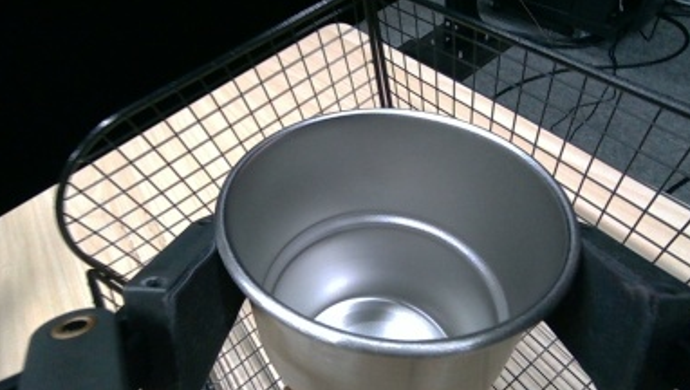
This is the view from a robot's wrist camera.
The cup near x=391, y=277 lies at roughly 13.6 cm from the camera.
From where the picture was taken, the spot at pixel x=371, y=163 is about 11.8 cm away.
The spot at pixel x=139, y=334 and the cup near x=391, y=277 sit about 8.9 cm from each other.
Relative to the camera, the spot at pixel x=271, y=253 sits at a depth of 11.0 cm.
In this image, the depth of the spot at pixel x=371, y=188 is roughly 12.5 cm.
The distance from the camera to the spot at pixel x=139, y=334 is 6.2 cm.
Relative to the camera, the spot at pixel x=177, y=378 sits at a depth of 6.5 cm.
